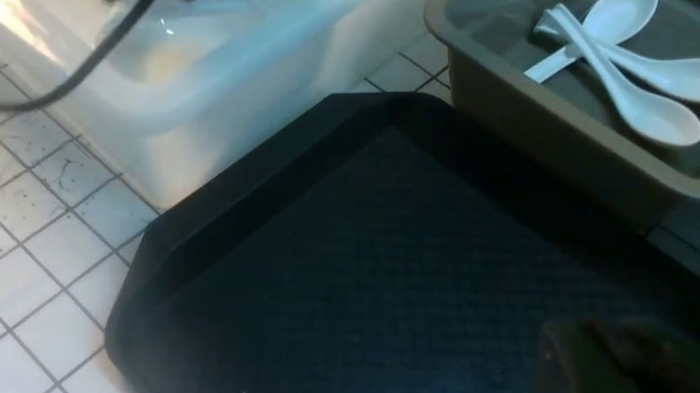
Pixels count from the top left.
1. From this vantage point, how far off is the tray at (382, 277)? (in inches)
20.6 inches
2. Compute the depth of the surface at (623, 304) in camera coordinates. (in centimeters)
52.8 centimeters
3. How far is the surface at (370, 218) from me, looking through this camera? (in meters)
0.546 meters
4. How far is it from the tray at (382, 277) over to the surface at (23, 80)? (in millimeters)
312 millimeters
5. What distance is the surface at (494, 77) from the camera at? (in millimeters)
514 millimeters
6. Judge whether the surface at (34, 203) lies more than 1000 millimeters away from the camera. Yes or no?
No
